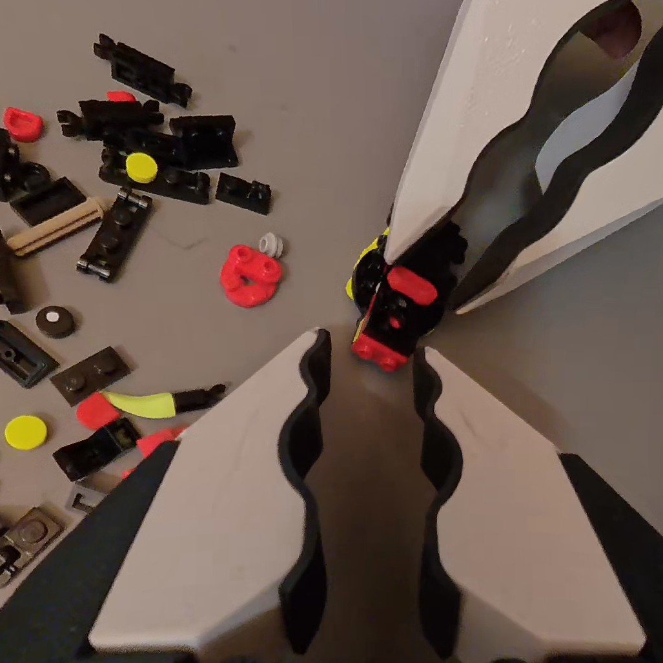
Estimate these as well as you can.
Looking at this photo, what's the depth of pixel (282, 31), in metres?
0.207 metres
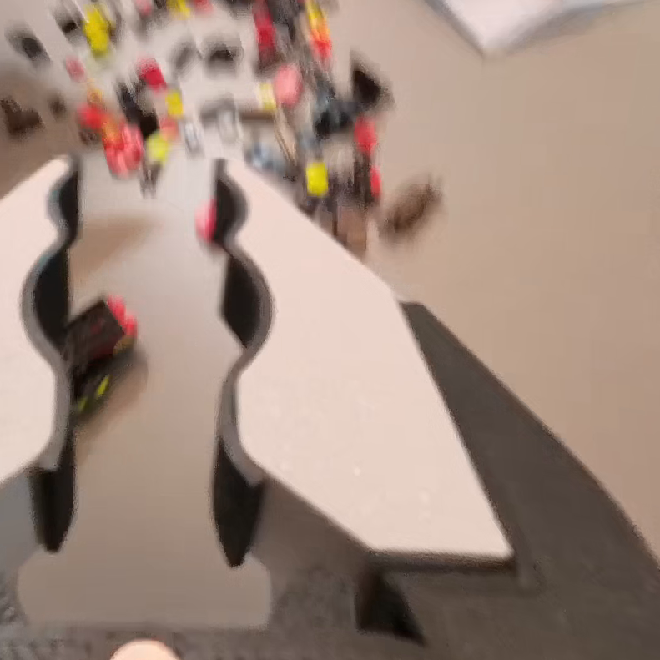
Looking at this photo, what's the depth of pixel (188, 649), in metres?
0.055 metres
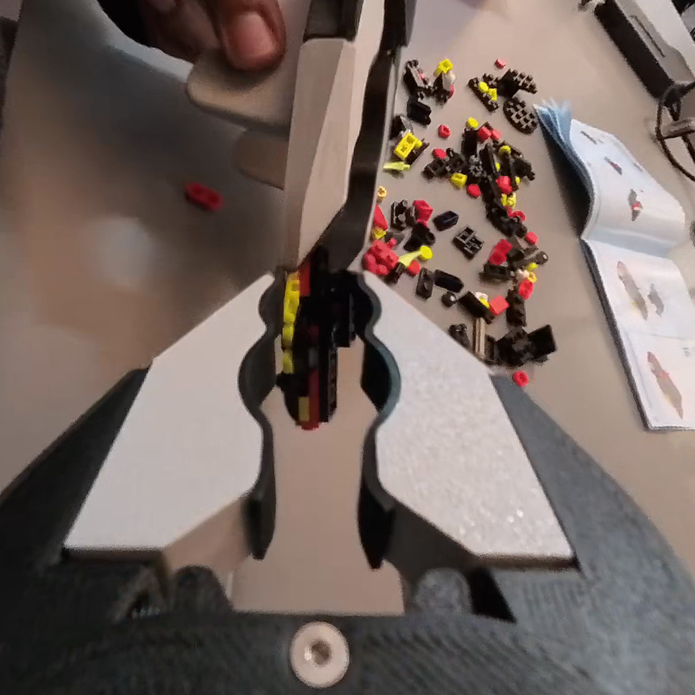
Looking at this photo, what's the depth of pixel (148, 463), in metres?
0.075 metres
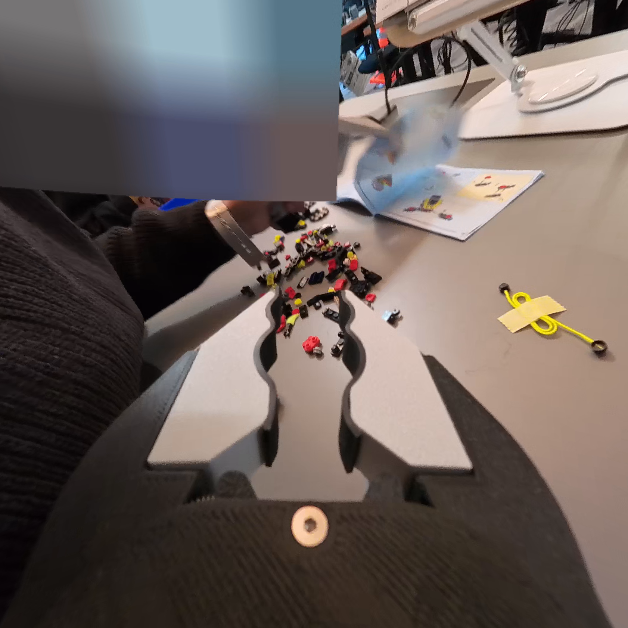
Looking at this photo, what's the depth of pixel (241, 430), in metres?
0.069 metres
